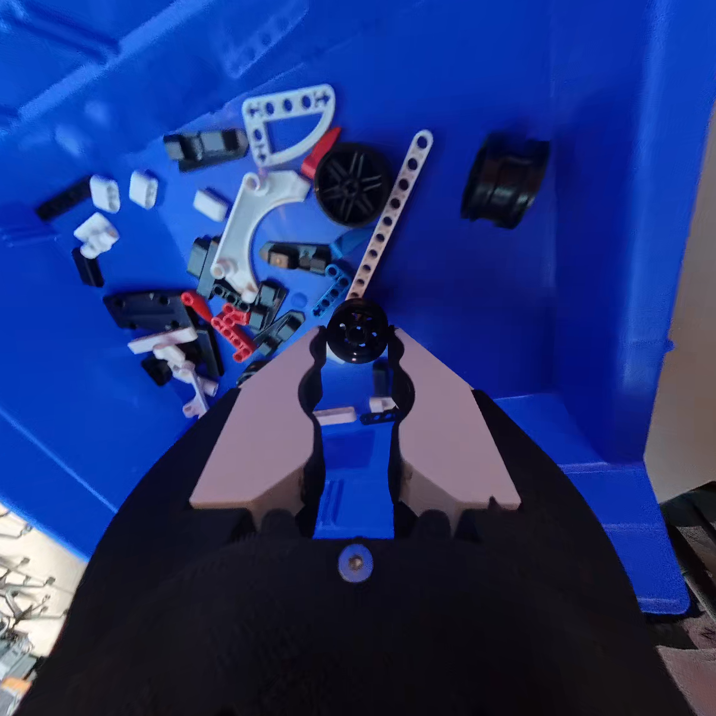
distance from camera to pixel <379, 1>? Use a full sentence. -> The depth of pixel <379, 1> is 0.098 meters.
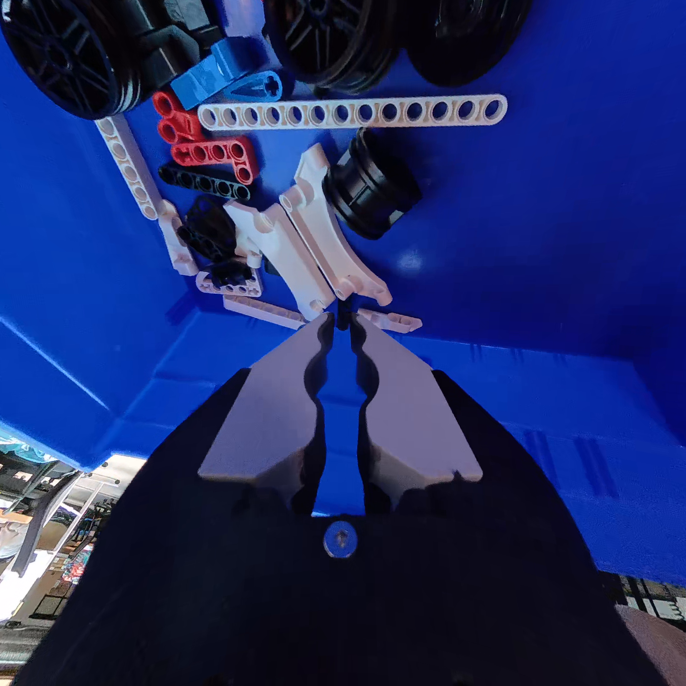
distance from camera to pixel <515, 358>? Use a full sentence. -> The depth of pixel <515, 358> is 0.163 meters.
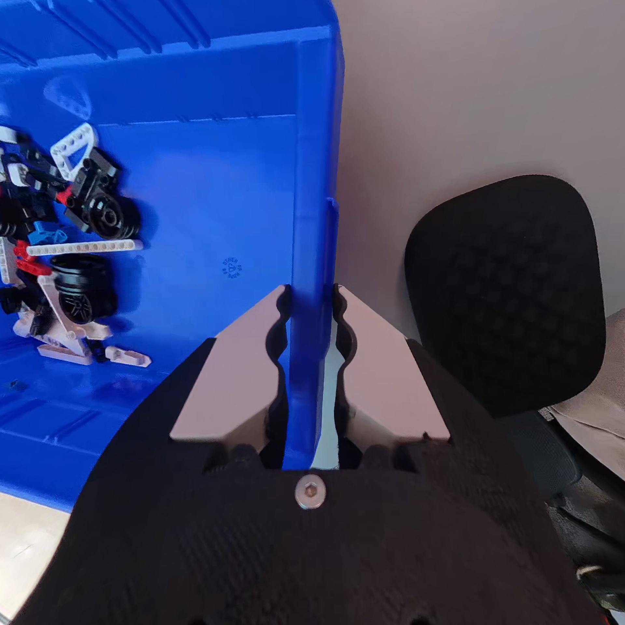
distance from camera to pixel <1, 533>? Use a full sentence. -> The depth of pixel <1, 533> is 1.332 meters.
